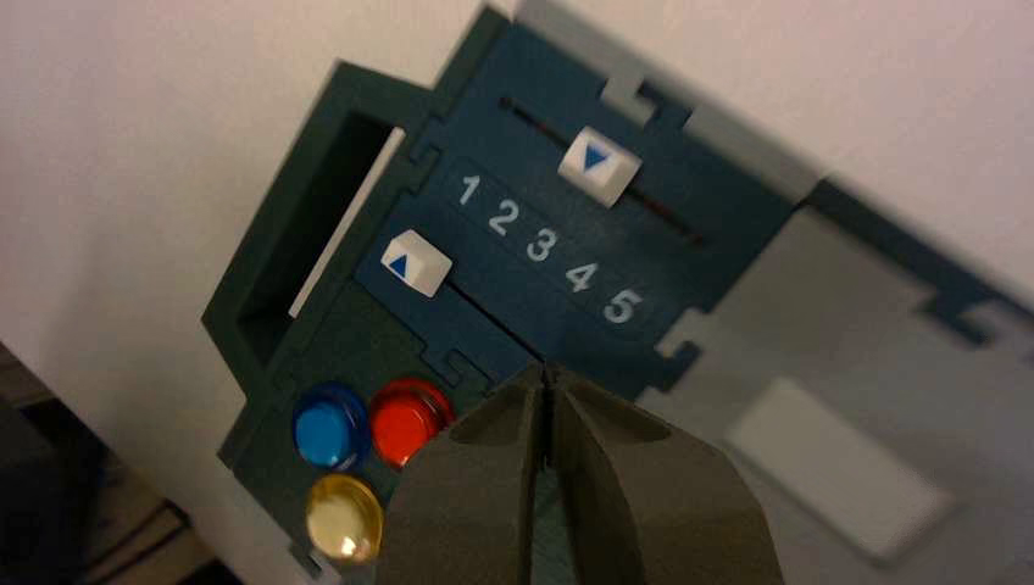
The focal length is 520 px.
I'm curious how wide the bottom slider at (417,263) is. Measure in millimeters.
14 millimeters.
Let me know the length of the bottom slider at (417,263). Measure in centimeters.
2.0 centimeters.
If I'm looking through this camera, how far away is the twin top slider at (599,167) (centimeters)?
13.4 centimeters.
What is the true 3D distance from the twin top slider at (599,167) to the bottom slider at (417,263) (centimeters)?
5.9 centimeters.
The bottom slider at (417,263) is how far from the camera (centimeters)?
15.4 centimeters.
